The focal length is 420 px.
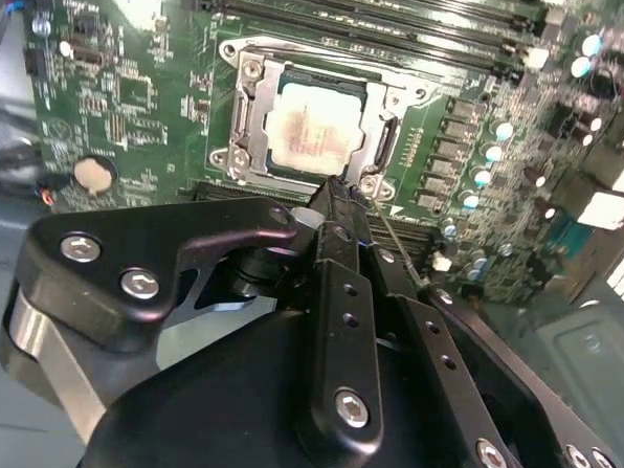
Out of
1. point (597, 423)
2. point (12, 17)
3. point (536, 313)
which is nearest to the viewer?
point (597, 423)

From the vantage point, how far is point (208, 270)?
95mm

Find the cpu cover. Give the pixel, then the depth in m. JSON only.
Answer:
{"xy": [250, 115], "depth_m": 0.204}

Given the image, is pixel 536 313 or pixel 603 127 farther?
pixel 536 313

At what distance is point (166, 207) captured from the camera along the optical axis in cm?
9.1

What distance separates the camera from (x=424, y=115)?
0.681 feet

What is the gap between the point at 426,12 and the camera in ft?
0.59

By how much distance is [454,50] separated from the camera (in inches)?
7.46

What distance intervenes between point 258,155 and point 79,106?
9.5cm

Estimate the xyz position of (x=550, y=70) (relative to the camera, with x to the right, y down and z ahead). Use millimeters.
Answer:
(113, -78, 195)

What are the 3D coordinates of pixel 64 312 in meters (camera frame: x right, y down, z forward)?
(-0.040, 0.013, 0.066)

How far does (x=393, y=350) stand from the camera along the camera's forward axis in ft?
0.30

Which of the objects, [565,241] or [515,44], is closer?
[515,44]

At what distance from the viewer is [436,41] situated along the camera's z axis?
187 millimetres

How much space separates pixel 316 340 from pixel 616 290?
0.20 meters

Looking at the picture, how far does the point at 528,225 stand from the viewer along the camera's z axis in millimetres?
241

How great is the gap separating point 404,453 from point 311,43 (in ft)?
0.57

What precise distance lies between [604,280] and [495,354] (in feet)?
0.52
